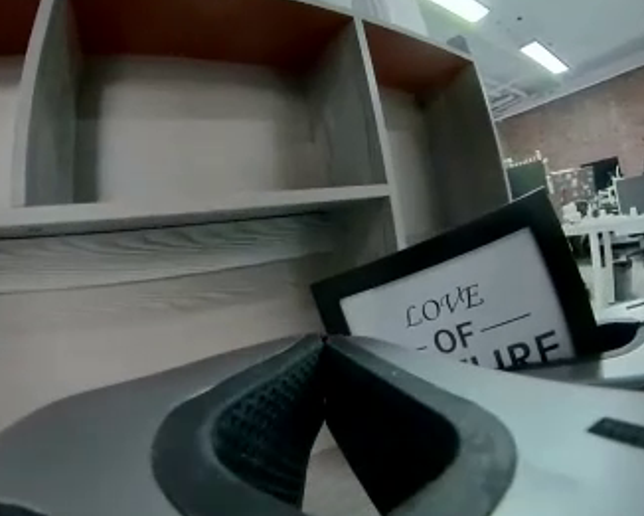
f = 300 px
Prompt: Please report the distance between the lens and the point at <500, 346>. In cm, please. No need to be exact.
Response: ~15 centimeters

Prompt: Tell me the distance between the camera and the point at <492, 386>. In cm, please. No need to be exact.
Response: ~7 centimeters

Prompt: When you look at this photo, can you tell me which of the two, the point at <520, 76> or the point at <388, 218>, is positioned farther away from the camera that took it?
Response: The point at <520, 76>

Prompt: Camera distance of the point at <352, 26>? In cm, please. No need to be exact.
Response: ~28 centimeters

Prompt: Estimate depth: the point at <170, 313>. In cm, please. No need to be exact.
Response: ~31 centimeters

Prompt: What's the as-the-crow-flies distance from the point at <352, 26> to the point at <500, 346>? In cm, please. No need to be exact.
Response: ~35 centimeters

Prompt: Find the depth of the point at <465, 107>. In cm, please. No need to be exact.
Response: ~44 centimeters

